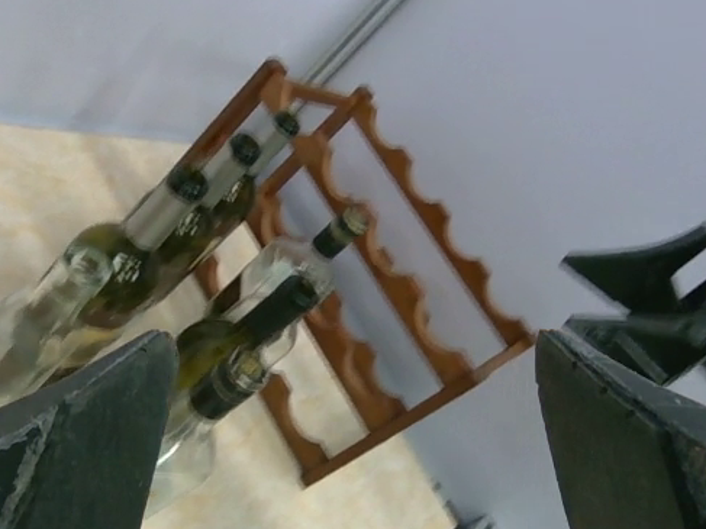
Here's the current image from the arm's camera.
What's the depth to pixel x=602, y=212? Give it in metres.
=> 0.841 metres
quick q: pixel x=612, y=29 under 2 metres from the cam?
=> Yep
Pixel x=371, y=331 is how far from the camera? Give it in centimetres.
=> 101.7 centimetres
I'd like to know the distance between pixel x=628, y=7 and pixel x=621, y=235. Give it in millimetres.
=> 296 millimetres
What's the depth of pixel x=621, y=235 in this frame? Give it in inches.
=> 32.7 inches
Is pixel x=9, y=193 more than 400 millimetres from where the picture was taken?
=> Yep
